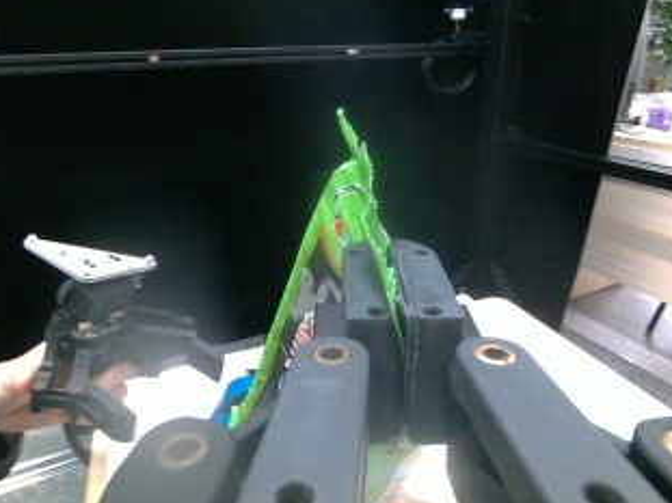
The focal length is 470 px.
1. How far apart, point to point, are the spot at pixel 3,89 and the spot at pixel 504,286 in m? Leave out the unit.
1.55
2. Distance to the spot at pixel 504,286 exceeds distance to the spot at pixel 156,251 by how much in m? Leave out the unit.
0.34
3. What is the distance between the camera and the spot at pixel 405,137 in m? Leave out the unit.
1.53
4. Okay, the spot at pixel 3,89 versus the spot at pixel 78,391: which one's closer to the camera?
spot at pixel 78,391
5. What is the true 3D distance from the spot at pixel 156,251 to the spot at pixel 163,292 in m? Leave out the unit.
0.13
